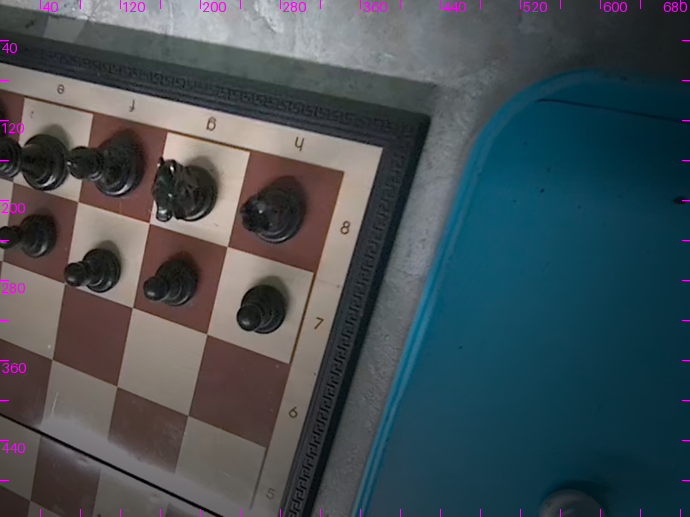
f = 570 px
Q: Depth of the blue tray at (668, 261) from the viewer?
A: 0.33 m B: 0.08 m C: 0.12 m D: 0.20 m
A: D
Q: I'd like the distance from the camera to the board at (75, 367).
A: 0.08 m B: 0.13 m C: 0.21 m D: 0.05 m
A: C
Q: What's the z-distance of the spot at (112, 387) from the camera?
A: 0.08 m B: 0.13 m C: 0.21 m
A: C
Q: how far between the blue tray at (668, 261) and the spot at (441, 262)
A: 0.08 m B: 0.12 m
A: A
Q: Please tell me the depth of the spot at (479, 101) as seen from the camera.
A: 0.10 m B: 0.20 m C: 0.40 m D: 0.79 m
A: B
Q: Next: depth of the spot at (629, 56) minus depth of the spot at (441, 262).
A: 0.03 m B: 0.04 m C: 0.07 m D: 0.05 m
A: D
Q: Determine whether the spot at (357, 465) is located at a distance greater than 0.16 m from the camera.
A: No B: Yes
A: B
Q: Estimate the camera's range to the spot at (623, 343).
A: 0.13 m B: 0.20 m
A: B
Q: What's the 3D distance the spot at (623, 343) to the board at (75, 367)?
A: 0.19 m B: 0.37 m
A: A
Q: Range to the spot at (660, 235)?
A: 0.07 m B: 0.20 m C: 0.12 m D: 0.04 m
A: B
